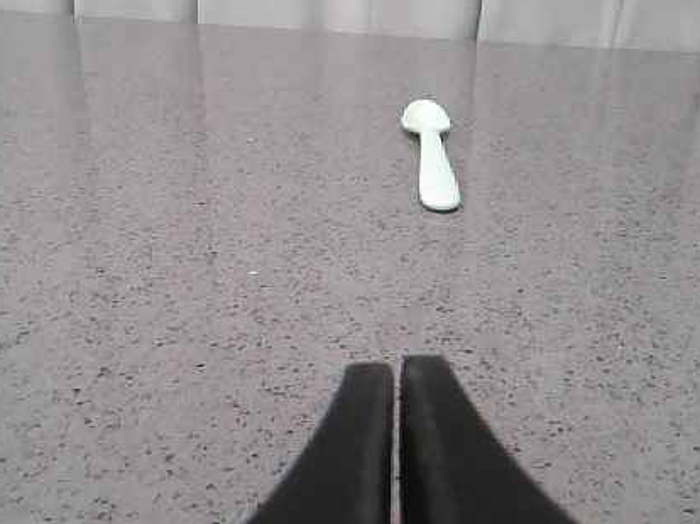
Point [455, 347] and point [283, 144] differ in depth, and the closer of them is point [455, 347].
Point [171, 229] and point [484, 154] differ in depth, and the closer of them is point [171, 229].
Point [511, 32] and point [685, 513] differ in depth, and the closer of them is point [685, 513].
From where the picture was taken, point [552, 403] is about 30.9 cm away.
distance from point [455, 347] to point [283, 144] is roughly 24.0 cm
